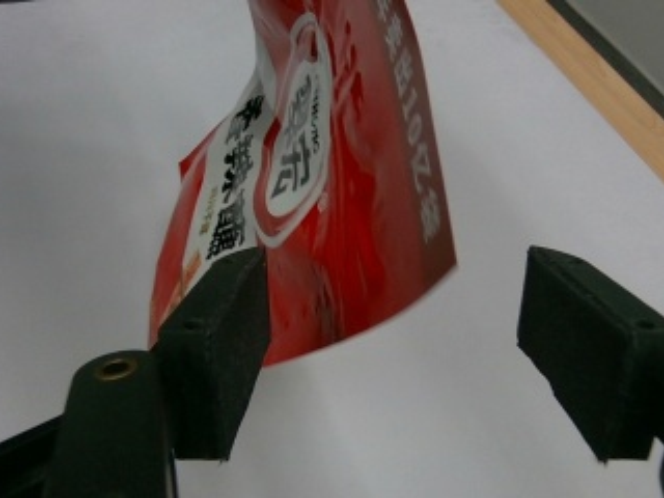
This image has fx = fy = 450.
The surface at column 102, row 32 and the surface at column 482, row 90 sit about 30.9 cm from each other.
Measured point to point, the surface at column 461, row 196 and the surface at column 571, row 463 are 17.9 cm apart.
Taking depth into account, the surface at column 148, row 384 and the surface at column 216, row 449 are 1.8 cm apart.
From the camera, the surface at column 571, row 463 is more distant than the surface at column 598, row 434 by 16.5 cm.
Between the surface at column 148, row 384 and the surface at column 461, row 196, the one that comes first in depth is the surface at column 148, row 384.
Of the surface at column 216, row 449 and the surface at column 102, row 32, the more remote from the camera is the surface at column 102, row 32.
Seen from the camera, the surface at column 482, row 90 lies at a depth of 37.3 cm.
